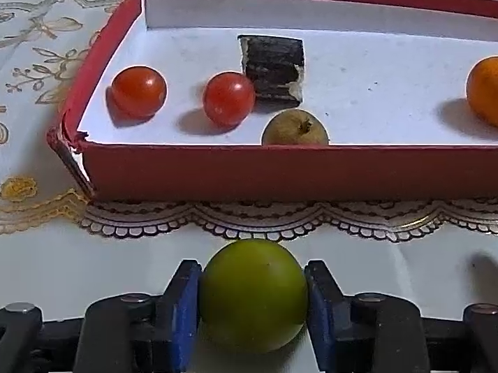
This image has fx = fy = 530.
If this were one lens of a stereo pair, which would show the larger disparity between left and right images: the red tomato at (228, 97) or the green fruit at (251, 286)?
the green fruit
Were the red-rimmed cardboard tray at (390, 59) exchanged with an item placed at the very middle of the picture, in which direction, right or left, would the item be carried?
right
